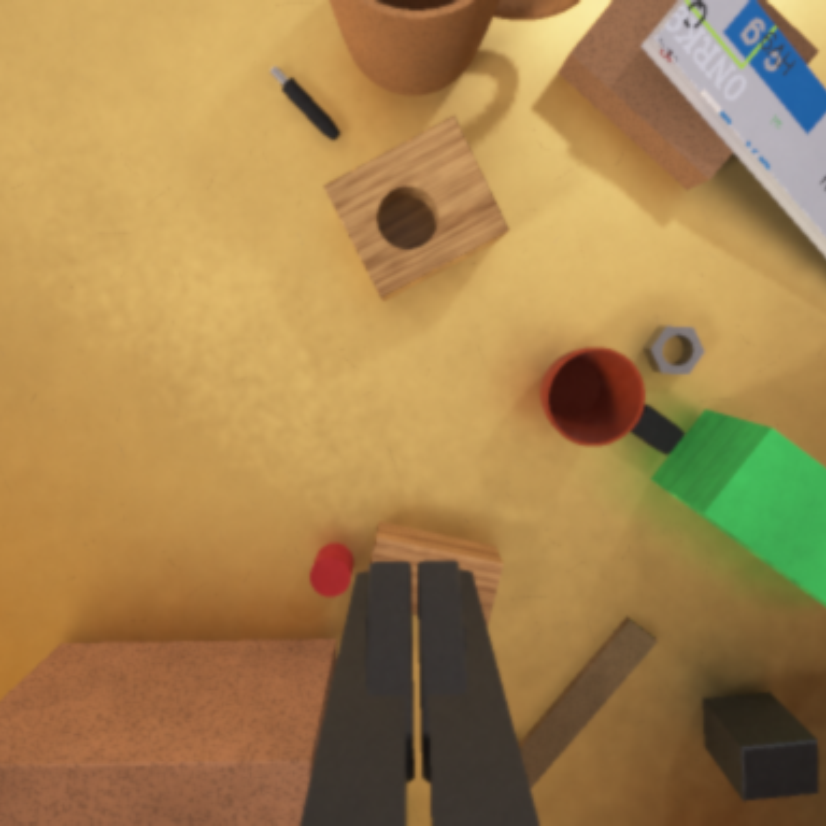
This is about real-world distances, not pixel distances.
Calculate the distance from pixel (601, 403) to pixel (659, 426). About 0.03 m.
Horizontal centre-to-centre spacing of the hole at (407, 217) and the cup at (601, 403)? About 0.13 m.
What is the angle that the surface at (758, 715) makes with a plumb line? About 0 degrees.
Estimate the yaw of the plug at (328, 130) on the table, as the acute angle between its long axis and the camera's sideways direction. About 46 degrees.
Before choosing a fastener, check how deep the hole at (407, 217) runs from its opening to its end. About 0.03 m.
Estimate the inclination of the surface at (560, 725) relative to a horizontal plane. About 1 degree.
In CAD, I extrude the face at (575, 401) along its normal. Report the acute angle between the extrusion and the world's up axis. About 1 degree.
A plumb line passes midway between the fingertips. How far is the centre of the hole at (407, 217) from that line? About 0.09 m.
